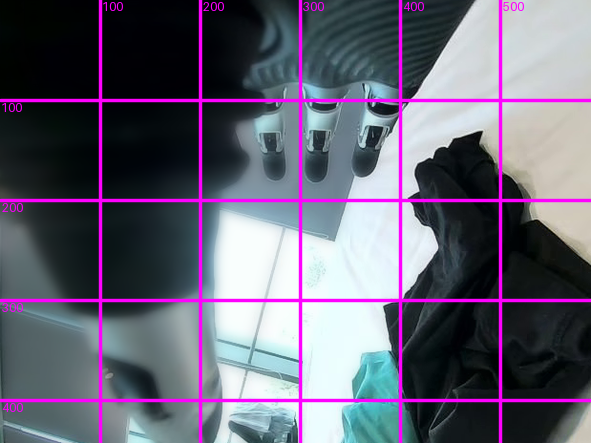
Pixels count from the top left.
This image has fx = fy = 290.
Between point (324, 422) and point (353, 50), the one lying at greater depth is point (324, 422).
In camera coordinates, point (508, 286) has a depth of twenty centimetres.
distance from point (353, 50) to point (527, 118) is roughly twenty-five centimetres
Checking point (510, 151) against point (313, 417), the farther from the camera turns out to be point (313, 417).
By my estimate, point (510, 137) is twenty-six centimetres from the camera.
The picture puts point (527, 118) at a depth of twenty-four centimetres.
